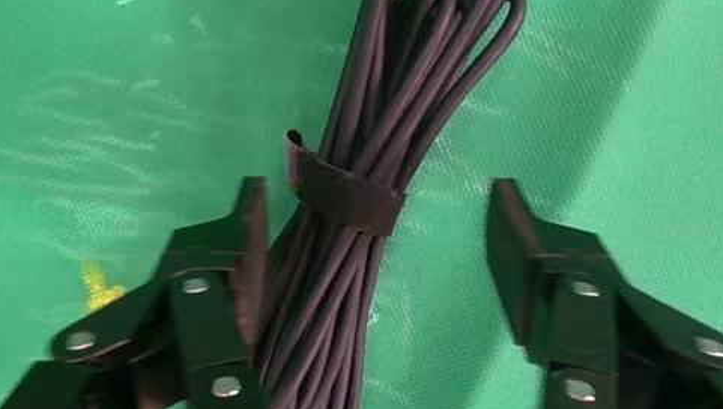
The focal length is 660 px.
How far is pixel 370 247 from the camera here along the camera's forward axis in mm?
164

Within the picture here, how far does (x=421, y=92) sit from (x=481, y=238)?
49 mm

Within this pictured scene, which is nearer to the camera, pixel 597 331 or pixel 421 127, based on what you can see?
pixel 597 331

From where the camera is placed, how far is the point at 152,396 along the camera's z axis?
114mm

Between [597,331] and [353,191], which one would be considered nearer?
[597,331]

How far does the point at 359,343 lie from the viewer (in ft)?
0.568

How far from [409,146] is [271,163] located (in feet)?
0.127

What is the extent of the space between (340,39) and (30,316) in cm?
11.3

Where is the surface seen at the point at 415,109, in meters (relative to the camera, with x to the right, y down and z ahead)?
(0.013, -0.022, 0.153)

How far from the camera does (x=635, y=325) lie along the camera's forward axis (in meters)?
0.118

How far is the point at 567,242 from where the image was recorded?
0.139 metres

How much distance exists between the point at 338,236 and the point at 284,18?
0.058 m

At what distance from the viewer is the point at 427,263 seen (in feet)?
0.597

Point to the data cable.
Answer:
[412,86]

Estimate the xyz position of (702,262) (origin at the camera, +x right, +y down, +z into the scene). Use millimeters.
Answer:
(96, 16, 187)

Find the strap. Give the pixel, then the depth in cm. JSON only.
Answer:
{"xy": [344, 193], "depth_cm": 15.1}

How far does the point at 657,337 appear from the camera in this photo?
0.111 m

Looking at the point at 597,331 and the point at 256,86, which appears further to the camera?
the point at 256,86

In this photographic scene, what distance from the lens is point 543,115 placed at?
17.6cm
